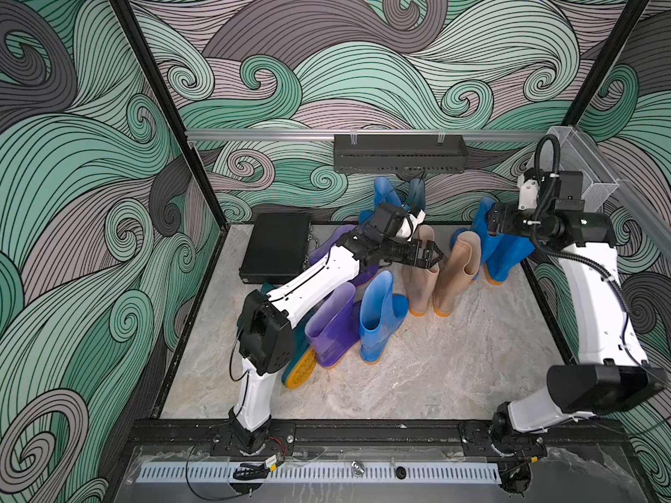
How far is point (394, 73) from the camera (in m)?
0.847
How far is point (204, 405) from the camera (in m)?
0.801
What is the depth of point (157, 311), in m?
0.878
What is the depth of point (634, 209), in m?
0.711
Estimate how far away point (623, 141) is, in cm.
76.5
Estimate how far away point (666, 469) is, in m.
0.662
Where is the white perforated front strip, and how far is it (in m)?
(412, 473), 0.710 m
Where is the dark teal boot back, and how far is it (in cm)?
(416, 198), 103.6 cm
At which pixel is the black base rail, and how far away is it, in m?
(148, 438), 0.759 m
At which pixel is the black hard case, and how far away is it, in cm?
(279, 244), 109.8 cm
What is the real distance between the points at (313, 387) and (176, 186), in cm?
75.0
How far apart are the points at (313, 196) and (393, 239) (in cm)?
56.9
